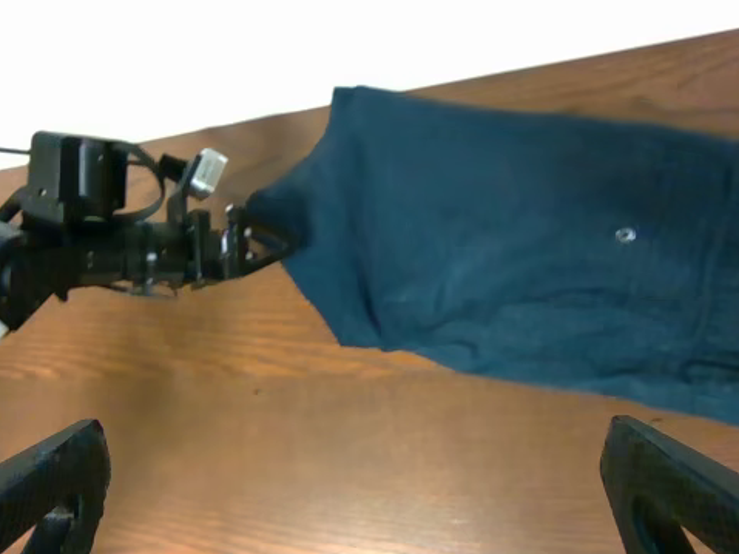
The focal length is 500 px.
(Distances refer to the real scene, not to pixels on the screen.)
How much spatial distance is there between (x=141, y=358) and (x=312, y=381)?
0.763 feet

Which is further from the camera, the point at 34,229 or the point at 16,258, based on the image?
the point at 34,229

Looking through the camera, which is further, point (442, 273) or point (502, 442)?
point (442, 273)

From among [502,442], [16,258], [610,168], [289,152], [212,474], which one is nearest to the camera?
[16,258]

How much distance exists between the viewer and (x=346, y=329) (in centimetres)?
51.9

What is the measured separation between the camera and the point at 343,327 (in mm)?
521

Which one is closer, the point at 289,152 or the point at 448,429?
the point at 448,429

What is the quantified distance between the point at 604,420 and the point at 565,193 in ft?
0.702

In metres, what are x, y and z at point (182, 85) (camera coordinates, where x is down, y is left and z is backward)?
(-0.245, 0.239, -0.630)

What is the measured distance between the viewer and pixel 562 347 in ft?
1.464

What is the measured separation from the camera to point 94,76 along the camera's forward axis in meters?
0.617

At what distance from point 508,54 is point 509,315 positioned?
310 millimetres

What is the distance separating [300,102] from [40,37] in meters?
0.308

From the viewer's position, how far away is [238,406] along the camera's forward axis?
0.548 metres

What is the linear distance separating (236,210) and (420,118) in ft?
0.849

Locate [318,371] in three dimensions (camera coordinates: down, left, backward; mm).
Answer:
(101, 55, -536)

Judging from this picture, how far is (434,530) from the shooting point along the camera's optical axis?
452 mm

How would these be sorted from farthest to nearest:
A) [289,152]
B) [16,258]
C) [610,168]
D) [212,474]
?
[289,152], [212,474], [610,168], [16,258]

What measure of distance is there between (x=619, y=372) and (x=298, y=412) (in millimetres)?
308

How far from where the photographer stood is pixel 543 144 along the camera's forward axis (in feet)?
1.722

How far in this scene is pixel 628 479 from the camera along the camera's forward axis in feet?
0.283

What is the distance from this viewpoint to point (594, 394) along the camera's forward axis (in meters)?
0.454

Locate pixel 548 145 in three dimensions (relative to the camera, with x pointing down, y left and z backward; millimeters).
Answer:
(-136, -185, -522)
